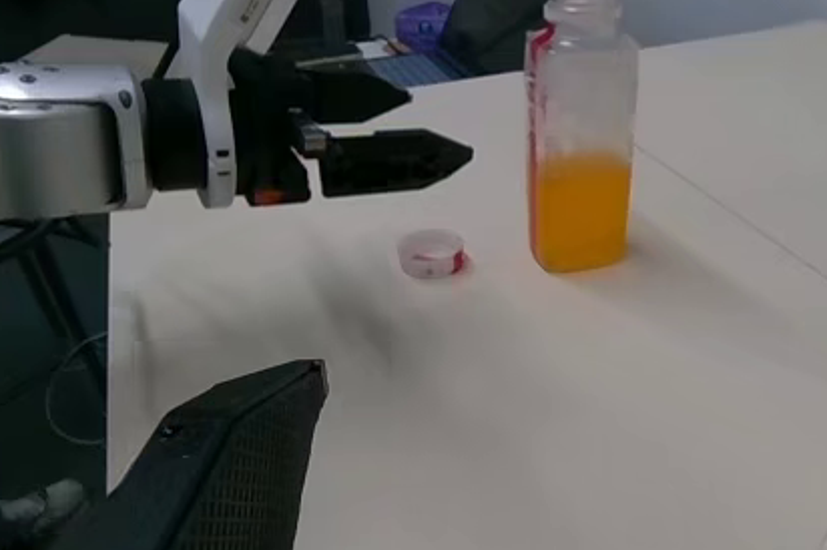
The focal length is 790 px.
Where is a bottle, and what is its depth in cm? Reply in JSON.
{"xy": [581, 63], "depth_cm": 39.7}
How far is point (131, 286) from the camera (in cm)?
45.8
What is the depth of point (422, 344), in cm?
41.1
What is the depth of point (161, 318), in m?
0.431
